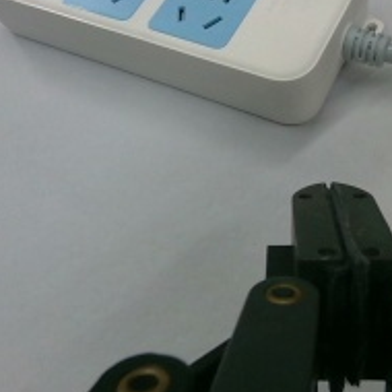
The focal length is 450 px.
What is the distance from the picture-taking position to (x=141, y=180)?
18.4 centimetres

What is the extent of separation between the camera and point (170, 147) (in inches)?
7.37

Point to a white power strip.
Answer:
(174, 21)

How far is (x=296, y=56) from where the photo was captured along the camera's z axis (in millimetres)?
151

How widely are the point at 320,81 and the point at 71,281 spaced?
116 mm

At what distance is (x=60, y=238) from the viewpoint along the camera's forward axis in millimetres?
183

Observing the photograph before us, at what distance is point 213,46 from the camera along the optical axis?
0.534ft

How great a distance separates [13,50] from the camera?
235mm

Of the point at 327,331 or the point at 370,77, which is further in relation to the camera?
the point at 370,77

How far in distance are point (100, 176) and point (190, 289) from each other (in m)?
0.062

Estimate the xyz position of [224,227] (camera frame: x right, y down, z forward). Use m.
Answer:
(0.011, 0.012, 0.166)

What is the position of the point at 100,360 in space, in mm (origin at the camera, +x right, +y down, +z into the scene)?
(-31, 55, 159)

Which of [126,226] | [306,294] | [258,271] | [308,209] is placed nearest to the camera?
[306,294]

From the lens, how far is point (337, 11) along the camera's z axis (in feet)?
0.505

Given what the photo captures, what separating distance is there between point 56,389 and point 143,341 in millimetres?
31

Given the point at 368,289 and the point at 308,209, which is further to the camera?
the point at 308,209

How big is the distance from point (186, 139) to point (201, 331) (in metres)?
0.076

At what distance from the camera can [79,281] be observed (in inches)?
6.83
